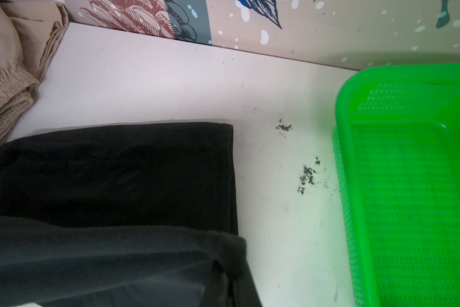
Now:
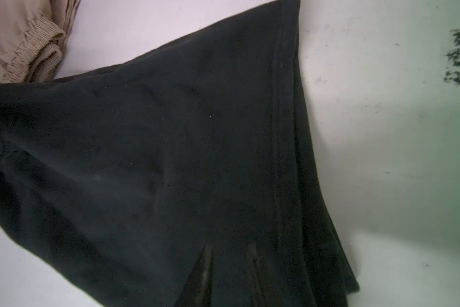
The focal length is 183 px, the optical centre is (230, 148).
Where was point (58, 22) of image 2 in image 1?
[30, 67]
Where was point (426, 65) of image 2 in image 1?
[291, 181]
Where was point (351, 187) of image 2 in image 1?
[251, 244]
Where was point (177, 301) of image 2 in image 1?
on the gripper
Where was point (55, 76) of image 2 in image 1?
[23, 121]
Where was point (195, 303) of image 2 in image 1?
on the gripper
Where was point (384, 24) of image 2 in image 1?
[277, 152]
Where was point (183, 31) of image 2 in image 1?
[158, 117]
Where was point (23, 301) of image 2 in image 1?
out of view
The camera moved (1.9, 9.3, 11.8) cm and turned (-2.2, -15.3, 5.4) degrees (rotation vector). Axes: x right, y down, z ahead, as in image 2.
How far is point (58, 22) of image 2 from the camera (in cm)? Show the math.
Same point in image 1: (30, 67)
Lens distortion: small, but non-square pixels can throw off triangulation
Depth ≈ 35.9 cm
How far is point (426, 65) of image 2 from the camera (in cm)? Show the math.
Same point in image 1: (291, 181)
Lens distortion: small, but non-square pixels can throw off triangulation
Depth ≈ 15.5 cm
